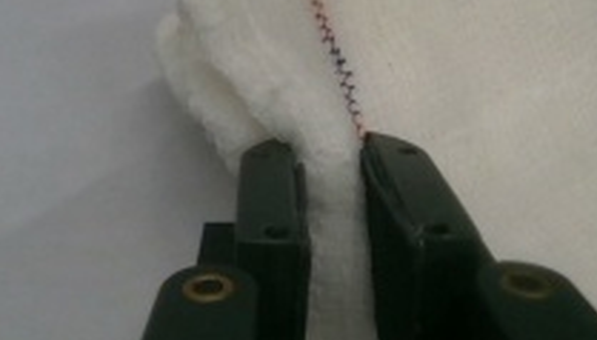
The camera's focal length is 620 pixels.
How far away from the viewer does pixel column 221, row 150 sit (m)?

0.100

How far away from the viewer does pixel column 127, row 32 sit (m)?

0.140

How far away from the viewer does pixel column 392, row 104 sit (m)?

0.113

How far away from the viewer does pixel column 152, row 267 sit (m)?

0.119

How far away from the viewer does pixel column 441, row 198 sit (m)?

0.080

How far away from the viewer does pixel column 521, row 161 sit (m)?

0.119

